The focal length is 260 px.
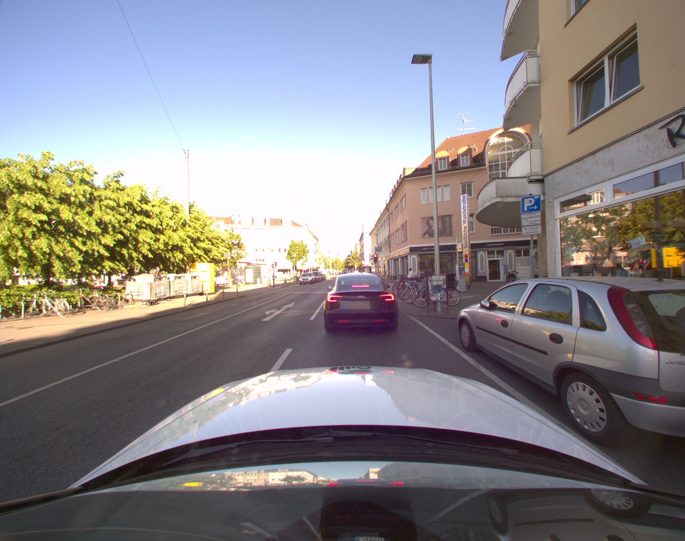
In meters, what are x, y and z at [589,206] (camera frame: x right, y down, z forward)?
(6.66, -1.69, 7.05)

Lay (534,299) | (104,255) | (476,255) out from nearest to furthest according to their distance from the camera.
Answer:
(534,299)
(104,255)
(476,255)

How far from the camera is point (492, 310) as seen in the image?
388 cm

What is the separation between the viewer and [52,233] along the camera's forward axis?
10.8 metres

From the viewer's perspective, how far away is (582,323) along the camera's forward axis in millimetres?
2448

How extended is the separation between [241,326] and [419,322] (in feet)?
16.6

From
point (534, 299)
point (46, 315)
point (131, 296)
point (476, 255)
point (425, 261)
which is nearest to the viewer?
point (534, 299)

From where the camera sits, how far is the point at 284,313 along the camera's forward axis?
9.58 meters

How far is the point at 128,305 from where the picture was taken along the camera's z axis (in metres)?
14.0

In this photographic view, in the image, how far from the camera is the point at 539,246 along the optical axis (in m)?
10.8

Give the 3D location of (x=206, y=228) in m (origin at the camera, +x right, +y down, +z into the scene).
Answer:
(-10.88, -3.13, 19.86)

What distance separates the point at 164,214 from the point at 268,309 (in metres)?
11.2

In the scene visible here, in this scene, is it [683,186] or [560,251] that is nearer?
[683,186]

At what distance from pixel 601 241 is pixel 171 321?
14862 millimetres

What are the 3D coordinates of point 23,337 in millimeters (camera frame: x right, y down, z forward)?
(-8922, 1868, 7063)

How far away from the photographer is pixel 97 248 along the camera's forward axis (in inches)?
465

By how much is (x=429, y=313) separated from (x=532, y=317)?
17.9 ft

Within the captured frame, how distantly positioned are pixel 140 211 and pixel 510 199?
1853 centimetres

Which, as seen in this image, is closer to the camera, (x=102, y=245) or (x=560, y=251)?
(x=560, y=251)

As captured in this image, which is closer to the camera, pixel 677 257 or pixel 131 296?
pixel 677 257

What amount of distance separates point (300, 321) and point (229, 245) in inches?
1141

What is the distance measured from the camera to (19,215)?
9714 millimetres

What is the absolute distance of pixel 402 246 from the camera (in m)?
31.1
